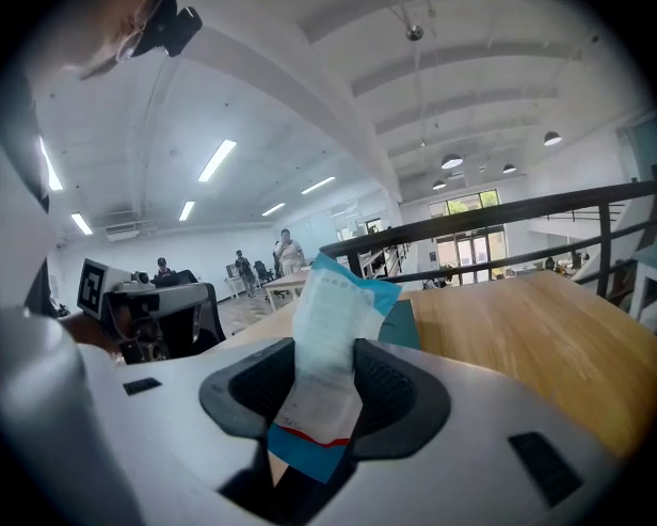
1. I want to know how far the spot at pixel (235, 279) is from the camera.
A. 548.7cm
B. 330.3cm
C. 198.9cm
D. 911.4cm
A. 548.7cm
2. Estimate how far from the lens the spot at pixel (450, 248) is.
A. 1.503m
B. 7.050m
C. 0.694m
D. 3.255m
B. 7.050m
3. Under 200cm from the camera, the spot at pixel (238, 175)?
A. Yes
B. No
B. No
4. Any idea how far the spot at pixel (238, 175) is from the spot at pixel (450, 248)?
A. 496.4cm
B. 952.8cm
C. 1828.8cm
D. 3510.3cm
B. 952.8cm
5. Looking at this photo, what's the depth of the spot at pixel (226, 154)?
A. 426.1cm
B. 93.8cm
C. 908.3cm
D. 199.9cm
D. 199.9cm
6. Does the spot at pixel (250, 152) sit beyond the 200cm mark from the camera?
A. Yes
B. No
A. Yes
